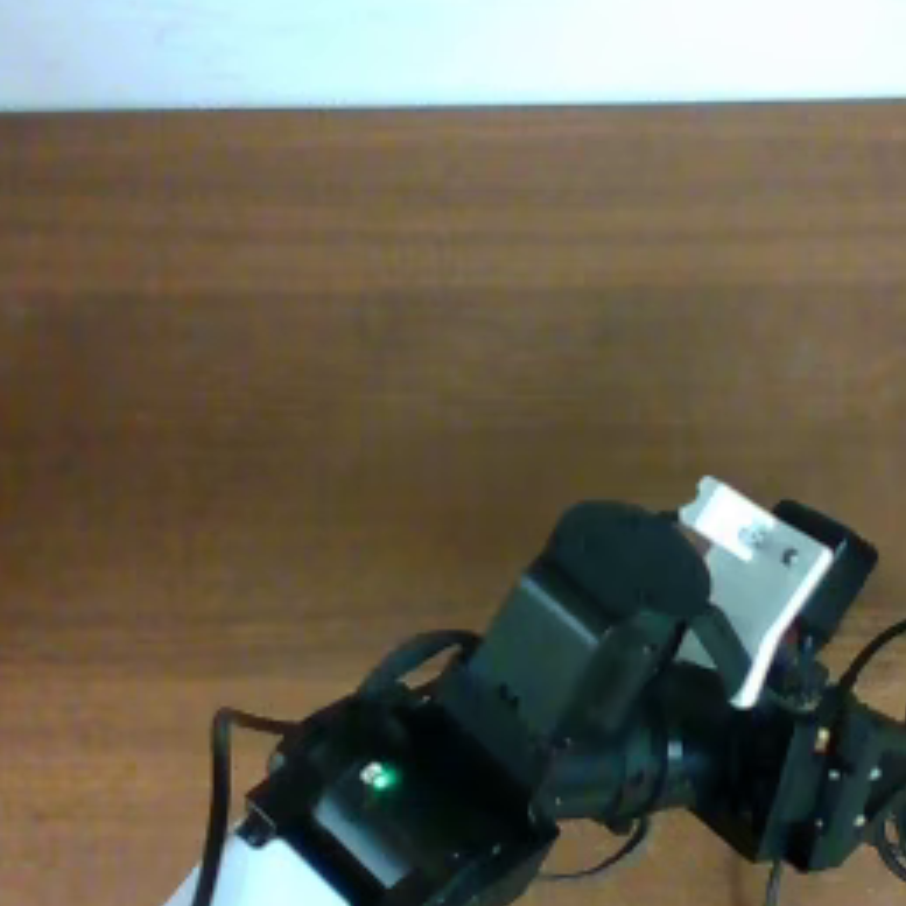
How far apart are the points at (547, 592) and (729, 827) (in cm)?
16.2
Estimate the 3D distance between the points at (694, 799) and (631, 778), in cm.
3.9
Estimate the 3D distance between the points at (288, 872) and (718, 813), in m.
0.197
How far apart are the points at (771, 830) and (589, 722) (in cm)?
10.1
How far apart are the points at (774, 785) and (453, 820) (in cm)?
14.4
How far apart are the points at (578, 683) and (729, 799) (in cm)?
13.0
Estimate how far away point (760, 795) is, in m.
0.602
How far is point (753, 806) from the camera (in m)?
0.605
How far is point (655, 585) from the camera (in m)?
0.519
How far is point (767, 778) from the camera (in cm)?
59.8
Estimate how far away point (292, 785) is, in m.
0.502
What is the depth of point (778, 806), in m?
0.595
